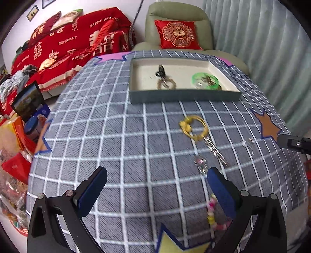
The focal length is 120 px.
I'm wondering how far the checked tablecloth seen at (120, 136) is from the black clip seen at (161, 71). Approximately 20.7 centimeters.
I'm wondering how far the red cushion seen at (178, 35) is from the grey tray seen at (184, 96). Approximately 102.7 centimeters.
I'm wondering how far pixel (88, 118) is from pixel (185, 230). Approximately 26.3 centimeters.
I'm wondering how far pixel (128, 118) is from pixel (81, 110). Approximately 12.4 centimeters.
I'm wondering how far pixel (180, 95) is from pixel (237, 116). Approximately 14.8 centimeters.
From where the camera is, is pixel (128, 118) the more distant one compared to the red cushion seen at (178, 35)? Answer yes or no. No.
